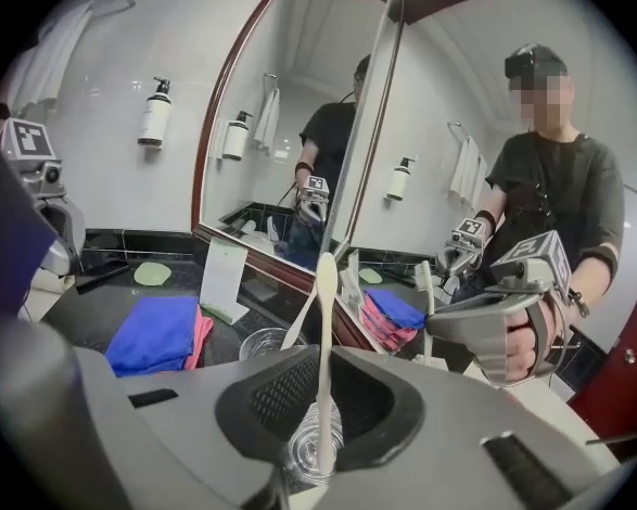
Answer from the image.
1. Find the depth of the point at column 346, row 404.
77 mm.
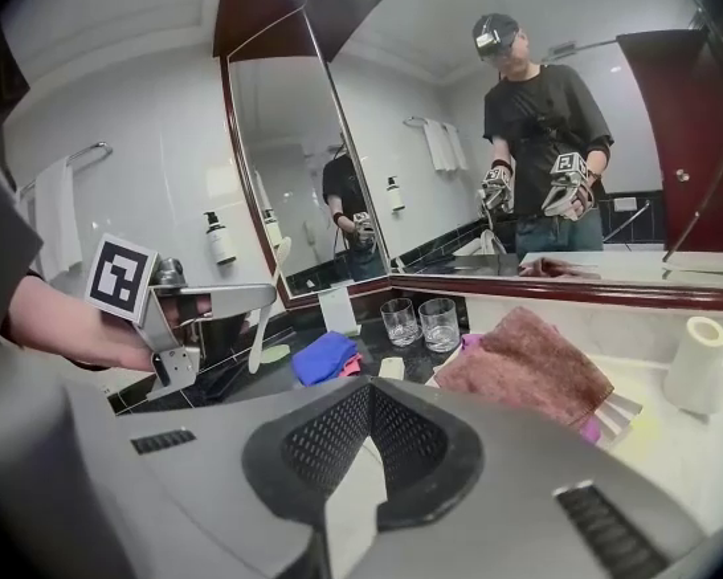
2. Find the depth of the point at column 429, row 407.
73 mm.
